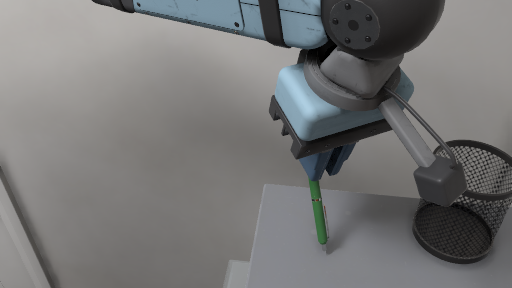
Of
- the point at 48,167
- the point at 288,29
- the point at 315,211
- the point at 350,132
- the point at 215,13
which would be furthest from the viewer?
the point at 48,167

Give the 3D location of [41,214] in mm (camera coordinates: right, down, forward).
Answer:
(-497, 163, 1080)

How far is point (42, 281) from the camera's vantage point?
123.2 cm

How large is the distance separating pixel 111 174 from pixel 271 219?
1.790ft

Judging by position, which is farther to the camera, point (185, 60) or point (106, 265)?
point (106, 265)

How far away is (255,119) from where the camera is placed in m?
0.828

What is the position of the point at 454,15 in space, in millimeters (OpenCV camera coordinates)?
(284, -184, 666)

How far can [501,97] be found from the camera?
73.5 centimetres

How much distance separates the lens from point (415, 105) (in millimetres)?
765

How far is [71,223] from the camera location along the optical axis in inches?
42.72

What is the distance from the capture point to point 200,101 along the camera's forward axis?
0.820 metres

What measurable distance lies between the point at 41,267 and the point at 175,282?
1.142 ft

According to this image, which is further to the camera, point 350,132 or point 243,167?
point 243,167

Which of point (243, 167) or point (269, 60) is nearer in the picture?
point (269, 60)

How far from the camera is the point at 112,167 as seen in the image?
3.125ft

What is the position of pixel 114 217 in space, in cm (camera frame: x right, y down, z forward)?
(-31.9, 16.5, 105.0)

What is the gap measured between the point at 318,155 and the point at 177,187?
0.616 m

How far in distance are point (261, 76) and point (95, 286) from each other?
80.3cm

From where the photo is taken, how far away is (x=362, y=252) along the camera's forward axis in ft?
1.592

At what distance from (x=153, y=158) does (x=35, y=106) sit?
0.239m

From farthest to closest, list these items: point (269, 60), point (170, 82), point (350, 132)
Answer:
point (170, 82) > point (269, 60) > point (350, 132)

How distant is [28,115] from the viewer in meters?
0.897

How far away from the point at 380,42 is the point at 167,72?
1.870ft
